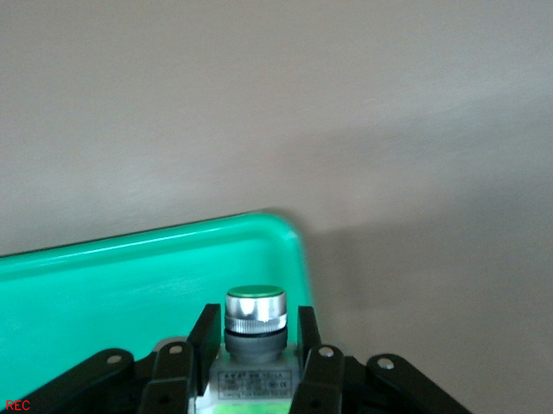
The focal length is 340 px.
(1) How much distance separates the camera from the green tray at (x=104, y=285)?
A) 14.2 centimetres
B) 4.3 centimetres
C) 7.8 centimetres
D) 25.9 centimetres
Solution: D
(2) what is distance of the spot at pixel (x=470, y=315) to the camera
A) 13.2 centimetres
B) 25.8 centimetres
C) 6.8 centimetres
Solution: B
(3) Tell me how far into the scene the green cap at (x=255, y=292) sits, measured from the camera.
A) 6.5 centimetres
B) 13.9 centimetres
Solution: B
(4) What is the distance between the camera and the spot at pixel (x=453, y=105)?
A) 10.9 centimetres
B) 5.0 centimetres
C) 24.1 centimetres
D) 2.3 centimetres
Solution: C
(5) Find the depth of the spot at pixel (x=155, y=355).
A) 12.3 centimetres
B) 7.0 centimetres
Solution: A
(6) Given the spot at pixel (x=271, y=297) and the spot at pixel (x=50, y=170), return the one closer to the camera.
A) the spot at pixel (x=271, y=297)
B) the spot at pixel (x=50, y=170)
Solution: A
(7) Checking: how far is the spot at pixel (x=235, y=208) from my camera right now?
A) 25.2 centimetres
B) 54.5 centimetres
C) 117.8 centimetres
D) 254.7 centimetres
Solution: A
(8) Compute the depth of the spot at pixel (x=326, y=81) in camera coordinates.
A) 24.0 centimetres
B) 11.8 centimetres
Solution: A
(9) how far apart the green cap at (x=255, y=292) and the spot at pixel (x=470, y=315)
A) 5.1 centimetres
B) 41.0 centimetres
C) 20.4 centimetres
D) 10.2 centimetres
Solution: C
